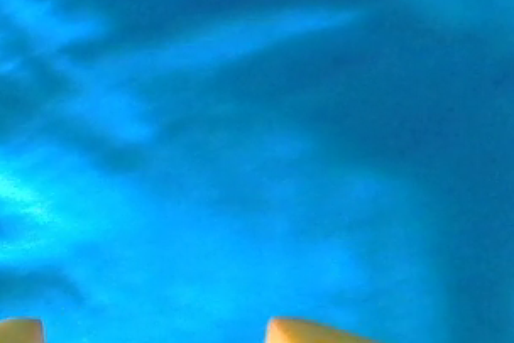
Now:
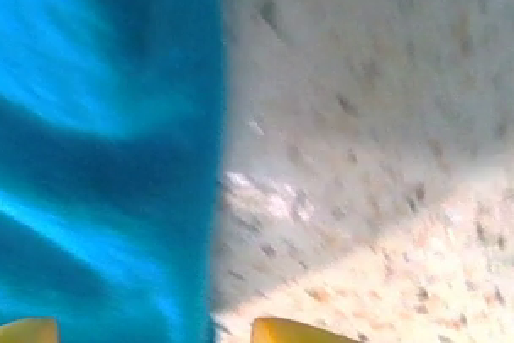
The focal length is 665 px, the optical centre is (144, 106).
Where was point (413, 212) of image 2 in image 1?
out of view
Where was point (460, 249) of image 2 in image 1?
out of view
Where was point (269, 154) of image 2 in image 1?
out of view
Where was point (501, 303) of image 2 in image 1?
out of view
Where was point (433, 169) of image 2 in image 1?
out of view
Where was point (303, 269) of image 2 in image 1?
out of view
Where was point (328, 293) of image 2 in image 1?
out of view
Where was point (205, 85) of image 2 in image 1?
out of view
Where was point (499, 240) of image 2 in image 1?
out of view
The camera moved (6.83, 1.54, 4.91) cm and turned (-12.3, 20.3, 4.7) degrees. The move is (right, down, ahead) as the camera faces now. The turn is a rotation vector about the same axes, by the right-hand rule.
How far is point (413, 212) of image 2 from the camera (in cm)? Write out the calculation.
Match in image 1: out of view, so can't triangulate
Depth ≈ 11.5 cm
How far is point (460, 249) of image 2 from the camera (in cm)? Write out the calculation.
Match in image 1: out of view, so can't triangulate
Depth ≈ 11.6 cm
